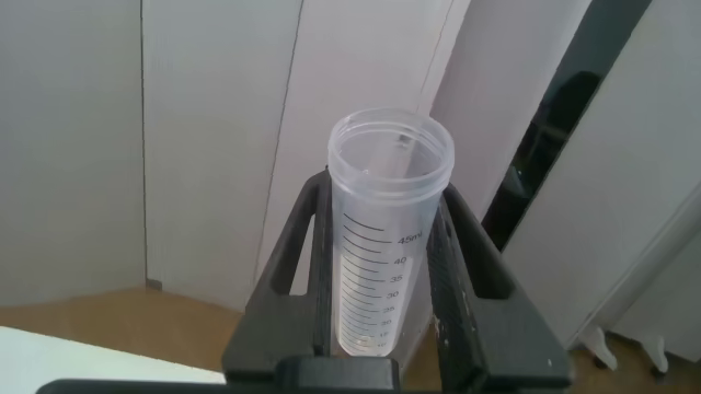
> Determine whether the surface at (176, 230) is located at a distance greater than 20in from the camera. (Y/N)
Y
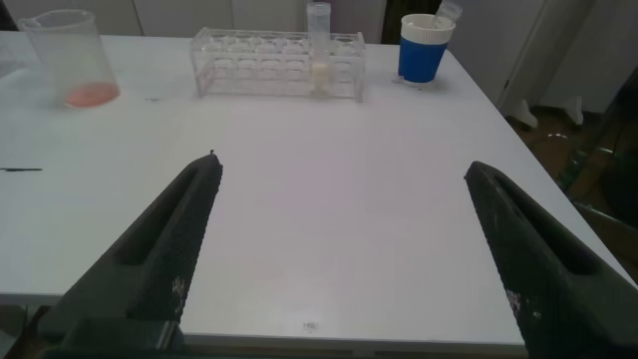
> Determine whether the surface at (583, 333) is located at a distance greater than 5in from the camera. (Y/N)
N
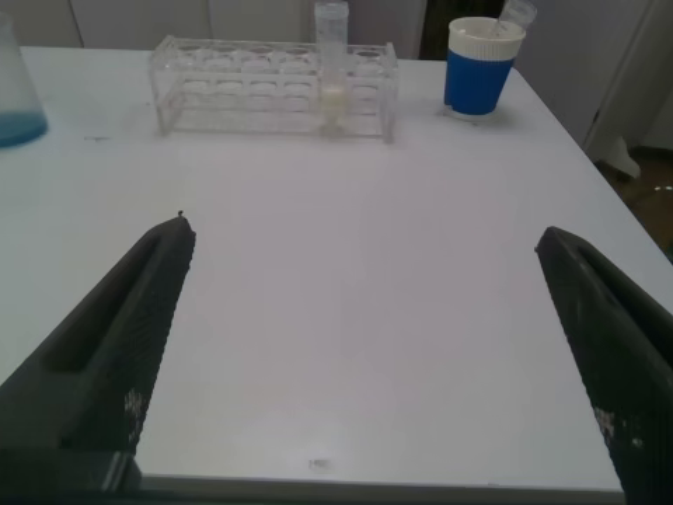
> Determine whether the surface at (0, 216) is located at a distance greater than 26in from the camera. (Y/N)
N
